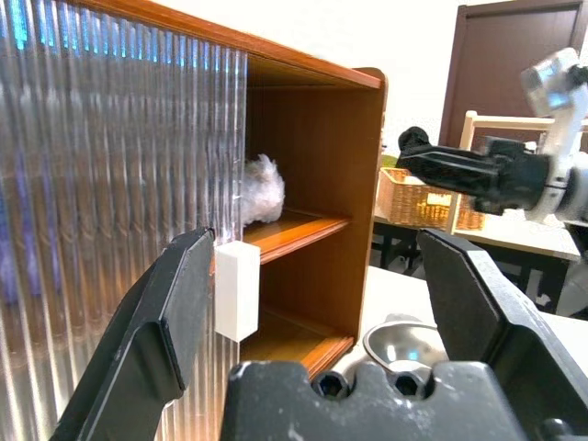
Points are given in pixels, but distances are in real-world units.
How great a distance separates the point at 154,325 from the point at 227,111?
0.557 feet

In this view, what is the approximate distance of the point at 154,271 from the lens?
0.081 m

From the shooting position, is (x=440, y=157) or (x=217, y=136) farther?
(x=440, y=157)

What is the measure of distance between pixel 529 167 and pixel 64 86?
31.8 cm

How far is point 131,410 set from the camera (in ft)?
0.214

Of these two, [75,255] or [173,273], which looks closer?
[173,273]

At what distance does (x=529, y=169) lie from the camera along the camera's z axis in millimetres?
291

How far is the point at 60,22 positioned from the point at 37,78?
0.95 inches

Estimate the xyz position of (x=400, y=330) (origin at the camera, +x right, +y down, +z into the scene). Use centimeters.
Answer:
(11.7, 12.0, 39.8)

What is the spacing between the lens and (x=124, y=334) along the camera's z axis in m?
0.066

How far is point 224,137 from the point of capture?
215mm

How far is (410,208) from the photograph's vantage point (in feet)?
3.684

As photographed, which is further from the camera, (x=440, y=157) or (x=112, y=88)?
(x=440, y=157)

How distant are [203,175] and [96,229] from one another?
0.067 meters

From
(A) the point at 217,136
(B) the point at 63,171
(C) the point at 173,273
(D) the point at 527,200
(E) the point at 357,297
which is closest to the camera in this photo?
(C) the point at 173,273

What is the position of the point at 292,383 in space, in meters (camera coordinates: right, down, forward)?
(0.000, 0.027, 0.061)

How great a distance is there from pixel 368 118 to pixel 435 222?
0.827 m

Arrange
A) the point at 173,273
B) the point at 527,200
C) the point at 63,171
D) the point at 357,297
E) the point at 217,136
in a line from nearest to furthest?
the point at 173,273 < the point at 63,171 < the point at 217,136 < the point at 527,200 < the point at 357,297

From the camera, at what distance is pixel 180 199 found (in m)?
0.201

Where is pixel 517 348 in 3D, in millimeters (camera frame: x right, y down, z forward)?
(43, 25, 69)

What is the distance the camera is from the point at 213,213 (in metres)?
0.220

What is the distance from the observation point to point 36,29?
131 millimetres

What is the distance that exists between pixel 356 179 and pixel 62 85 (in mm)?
297
